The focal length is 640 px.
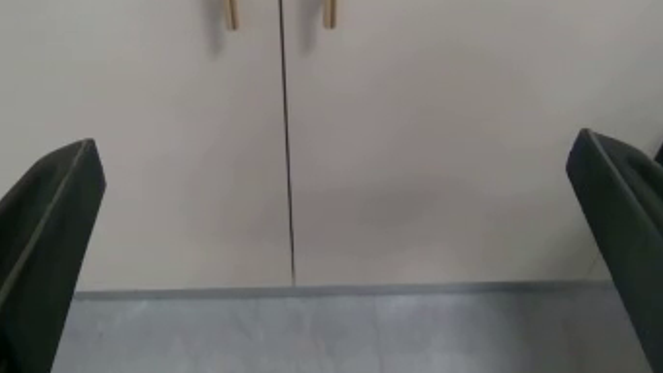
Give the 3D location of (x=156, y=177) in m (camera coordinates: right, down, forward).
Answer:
(-0.187, -0.009, 0.660)

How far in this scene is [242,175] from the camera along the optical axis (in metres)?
0.665

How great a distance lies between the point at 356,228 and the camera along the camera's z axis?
75.3 cm

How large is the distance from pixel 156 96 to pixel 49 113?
10.7cm

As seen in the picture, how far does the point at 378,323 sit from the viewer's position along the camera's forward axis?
0.942 metres

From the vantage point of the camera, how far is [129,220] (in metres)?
0.714

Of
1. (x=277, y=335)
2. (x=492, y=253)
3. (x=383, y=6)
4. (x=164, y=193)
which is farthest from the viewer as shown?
(x=277, y=335)

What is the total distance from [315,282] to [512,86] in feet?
1.255

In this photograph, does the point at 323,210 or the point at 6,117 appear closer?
the point at 6,117

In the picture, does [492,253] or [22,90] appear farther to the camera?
[492,253]

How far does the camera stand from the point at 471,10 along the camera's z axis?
1.725 feet

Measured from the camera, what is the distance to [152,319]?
925 millimetres

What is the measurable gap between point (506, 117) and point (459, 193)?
118 mm

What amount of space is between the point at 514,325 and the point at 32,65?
2.427 feet

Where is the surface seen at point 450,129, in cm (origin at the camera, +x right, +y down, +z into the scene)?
(11.4, -5.6, 63.0)

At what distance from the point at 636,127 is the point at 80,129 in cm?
54.9

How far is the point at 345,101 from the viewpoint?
59.3 cm

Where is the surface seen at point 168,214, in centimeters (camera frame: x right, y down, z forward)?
(-18.9, 3.2, 71.2)

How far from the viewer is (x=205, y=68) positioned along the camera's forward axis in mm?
552

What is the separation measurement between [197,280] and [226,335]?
0.440 feet

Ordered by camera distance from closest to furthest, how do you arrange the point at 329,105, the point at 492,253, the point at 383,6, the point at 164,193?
the point at 383,6 → the point at 329,105 → the point at 164,193 → the point at 492,253

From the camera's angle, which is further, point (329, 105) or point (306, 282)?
point (306, 282)

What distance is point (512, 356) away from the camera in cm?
91.6
